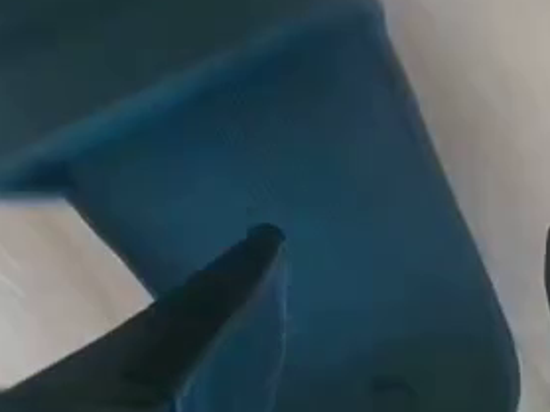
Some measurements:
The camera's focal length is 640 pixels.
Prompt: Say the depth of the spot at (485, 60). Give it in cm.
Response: approximately 17.3 cm

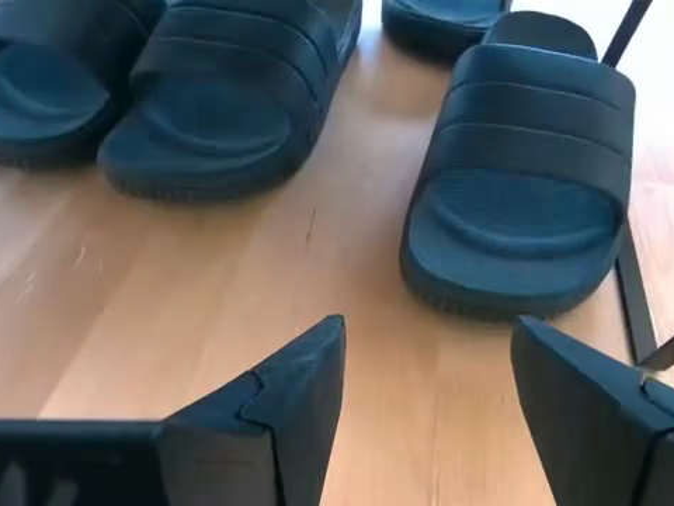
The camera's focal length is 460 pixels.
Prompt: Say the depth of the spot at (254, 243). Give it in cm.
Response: approximately 22.4 cm

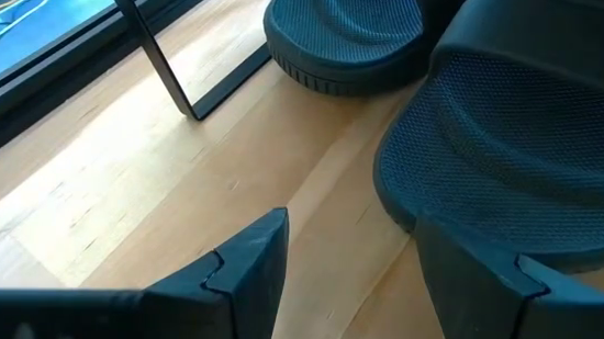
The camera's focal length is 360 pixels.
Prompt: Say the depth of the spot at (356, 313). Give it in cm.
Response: approximately 11.1 cm

